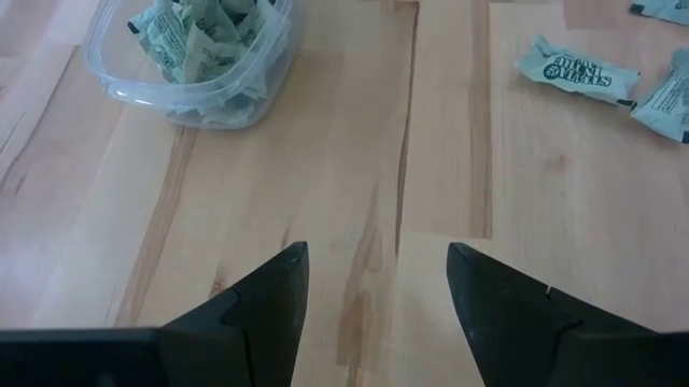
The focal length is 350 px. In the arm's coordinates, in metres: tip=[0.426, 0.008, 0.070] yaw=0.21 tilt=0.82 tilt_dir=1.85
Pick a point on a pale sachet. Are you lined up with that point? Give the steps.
Pale sachet: at (553, 65)
Spot straight below the gripper: (379, 294)
Offset right in the image ≈ 0.101 m
Offset up in the image ≈ 0.117 m
Image right, in the arm's axes = (cos(yaw), sin(yaw)) = (cos(0.21), sin(0.21)) = (0.978, 0.208)
Image up, in the arm's axes = (-sin(yaw), cos(yaw)) = (-0.208, 0.978)
Move = offset right * image right + offset up * image up = 0.101 * (0.978, 0.208) + 0.117 * (-0.208, 0.978) = (0.074, 0.135) m
Goal = tip + move = (0.426, 0.008) + (0.074, 0.135) = (0.500, 0.143) m
Length of the move = sqrt(0.074^2 + 0.135^2) = 0.154 m
Lined up (within 0.02 m)? 0.154 >= 0.02, so no
